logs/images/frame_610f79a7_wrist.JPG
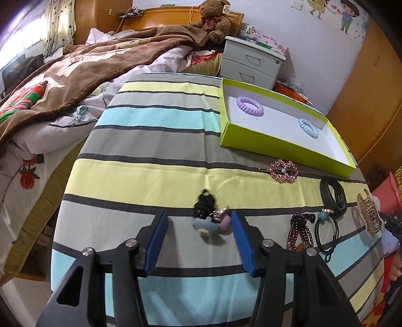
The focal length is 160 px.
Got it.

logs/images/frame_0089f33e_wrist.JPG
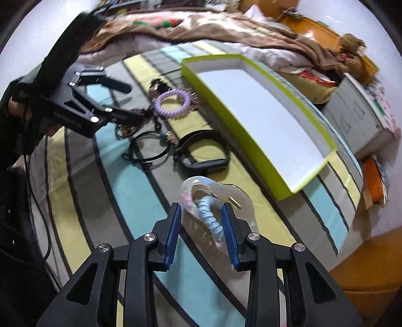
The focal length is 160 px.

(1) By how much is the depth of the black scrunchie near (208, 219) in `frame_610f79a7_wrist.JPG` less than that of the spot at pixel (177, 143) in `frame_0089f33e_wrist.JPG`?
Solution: 6.1 cm
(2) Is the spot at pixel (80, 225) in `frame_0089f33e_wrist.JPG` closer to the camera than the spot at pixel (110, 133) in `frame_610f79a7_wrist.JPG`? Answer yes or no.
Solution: Yes
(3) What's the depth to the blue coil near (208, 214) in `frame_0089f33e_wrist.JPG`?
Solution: 12.0 cm
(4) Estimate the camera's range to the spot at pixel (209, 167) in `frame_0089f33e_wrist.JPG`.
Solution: 16.1 cm
